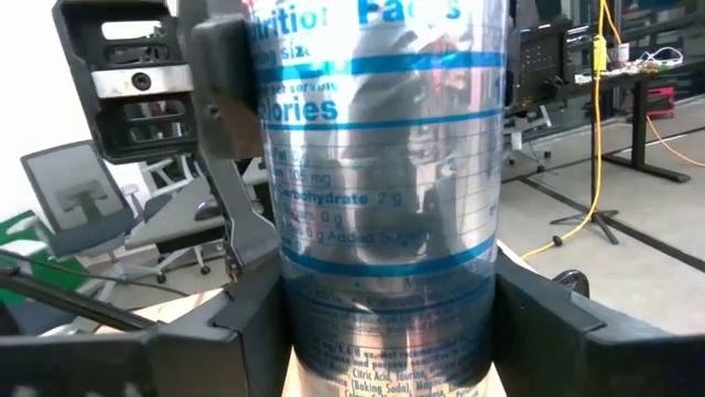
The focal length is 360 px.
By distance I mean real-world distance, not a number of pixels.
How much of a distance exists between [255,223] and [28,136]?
3.331 metres

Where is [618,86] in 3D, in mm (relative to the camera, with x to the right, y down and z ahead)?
(1708, -732, 2331)

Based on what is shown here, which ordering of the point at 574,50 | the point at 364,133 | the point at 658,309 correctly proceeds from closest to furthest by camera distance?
the point at 364,133, the point at 658,309, the point at 574,50

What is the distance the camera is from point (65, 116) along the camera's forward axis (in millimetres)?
2862

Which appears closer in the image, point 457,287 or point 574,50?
point 457,287

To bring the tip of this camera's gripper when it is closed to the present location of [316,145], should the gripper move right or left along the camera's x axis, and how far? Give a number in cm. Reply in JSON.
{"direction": "left", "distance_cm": 1.8}

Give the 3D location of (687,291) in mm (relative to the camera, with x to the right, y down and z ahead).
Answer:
(1438, 412, 1549)

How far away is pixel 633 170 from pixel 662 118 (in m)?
1.400

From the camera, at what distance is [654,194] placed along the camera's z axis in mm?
2364

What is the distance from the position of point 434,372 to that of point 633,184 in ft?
10.405

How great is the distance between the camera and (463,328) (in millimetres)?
75

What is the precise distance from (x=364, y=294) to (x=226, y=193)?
46.1cm

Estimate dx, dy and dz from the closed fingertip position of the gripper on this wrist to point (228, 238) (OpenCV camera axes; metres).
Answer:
(-0.192, 0.038, 0.385)

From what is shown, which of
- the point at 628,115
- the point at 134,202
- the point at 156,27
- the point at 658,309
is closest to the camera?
the point at 156,27

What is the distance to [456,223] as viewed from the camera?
0.069 metres

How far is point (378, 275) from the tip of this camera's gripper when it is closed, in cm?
4.1

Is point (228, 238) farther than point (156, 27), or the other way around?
point (228, 238)

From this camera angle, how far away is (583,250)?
197.7 cm

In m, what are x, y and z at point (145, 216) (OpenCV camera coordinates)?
(-1.632, 0.145, 2.706)

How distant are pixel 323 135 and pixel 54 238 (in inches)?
129.79

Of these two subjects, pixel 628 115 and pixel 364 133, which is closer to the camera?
pixel 364 133

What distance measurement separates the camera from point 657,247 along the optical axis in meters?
1.868

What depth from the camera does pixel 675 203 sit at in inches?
86.91

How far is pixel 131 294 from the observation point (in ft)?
8.559

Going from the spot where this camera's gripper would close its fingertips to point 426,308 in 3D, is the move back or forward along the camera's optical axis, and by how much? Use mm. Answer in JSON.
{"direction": "back", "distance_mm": 38}

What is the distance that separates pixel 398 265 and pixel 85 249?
10.350 ft

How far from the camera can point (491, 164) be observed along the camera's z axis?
72 mm
